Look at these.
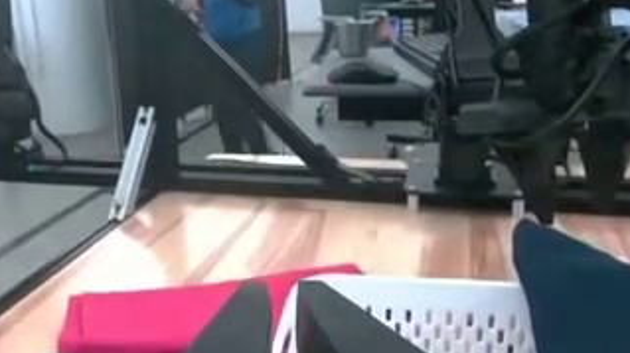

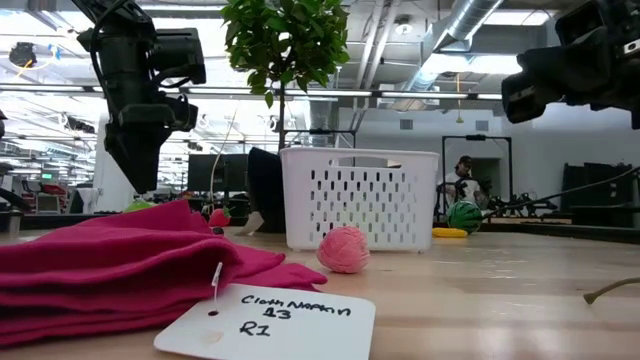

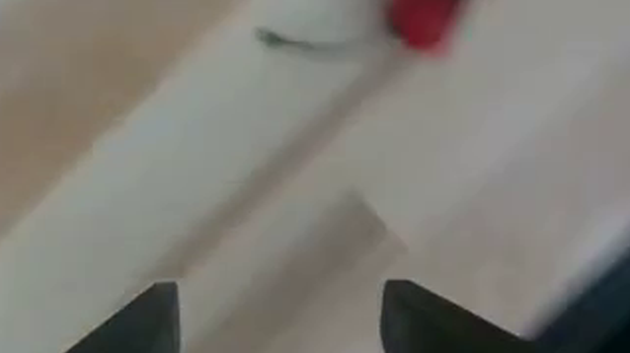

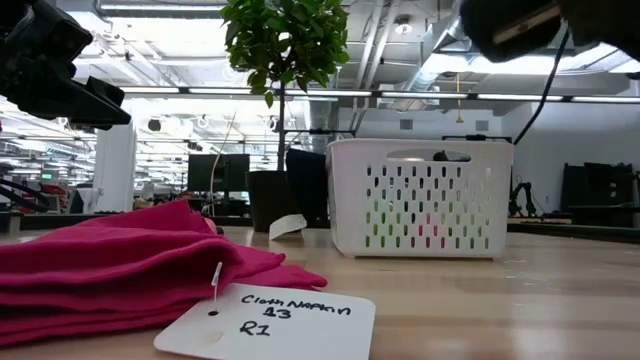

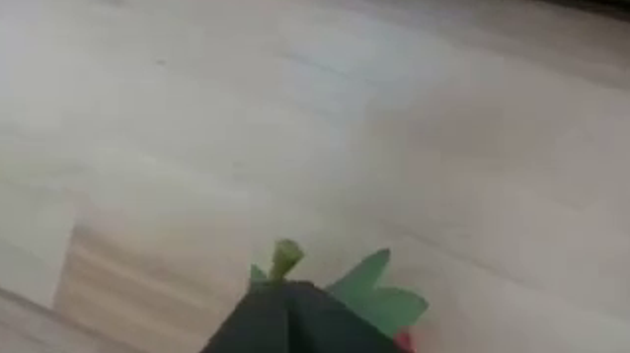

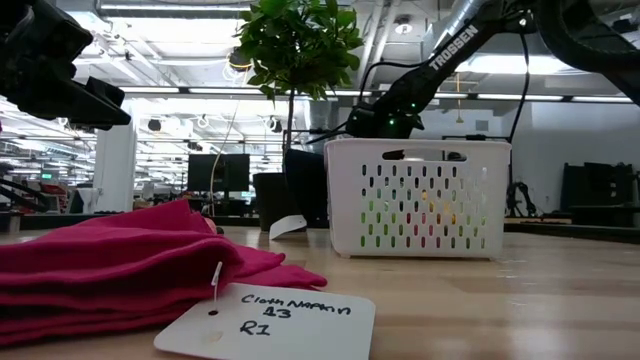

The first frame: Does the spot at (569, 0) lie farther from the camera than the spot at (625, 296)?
Yes.

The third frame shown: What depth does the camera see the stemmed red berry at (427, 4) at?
16.5 cm.

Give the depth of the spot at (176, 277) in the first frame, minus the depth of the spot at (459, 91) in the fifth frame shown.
44.1 cm.

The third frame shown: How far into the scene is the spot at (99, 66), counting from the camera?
15.5 cm.

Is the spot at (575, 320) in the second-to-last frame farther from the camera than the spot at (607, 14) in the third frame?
No.

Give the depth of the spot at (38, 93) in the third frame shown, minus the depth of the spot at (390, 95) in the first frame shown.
-97.9 cm.

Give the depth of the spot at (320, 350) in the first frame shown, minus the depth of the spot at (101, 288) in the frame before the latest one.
-5.4 cm.

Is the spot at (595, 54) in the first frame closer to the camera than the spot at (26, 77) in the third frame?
No.

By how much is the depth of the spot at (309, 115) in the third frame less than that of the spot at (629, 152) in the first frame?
35.3 cm.

